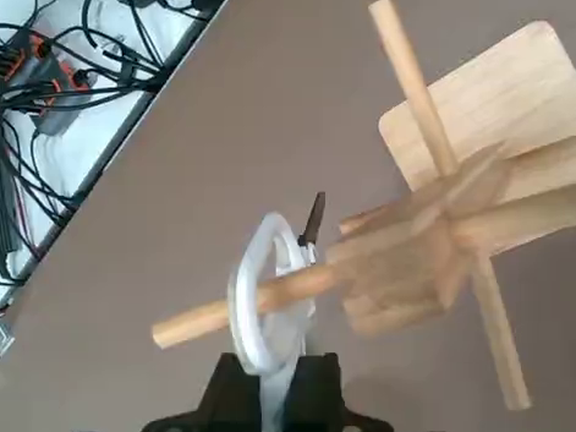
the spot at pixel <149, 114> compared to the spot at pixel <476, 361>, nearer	The spot at pixel <476, 361>.
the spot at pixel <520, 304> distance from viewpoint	42 centimetres.
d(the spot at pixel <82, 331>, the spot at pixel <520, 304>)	63 centimetres.
